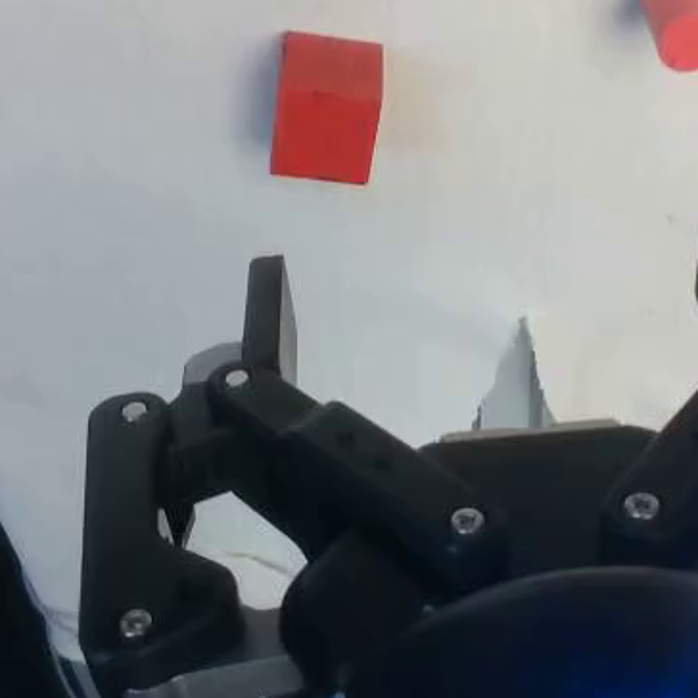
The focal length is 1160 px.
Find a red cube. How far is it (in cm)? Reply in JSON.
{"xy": [330, 94], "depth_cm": 53.1}
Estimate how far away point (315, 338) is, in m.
0.711
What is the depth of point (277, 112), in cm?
54.0
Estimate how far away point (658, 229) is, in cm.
64.6
